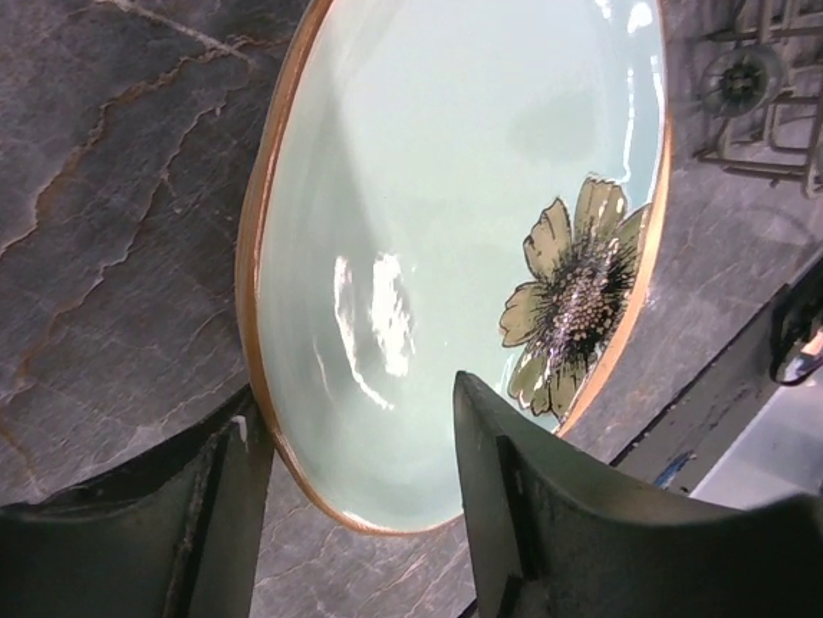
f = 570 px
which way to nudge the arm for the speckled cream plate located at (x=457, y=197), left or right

Right

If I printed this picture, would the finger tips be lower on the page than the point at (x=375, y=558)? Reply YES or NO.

NO

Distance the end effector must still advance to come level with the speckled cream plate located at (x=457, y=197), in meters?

About 0.07 m

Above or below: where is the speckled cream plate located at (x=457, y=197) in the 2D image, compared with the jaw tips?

Above

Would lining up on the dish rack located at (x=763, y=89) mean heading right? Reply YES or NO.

YES

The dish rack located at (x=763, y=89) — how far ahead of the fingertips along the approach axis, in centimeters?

About 15 cm

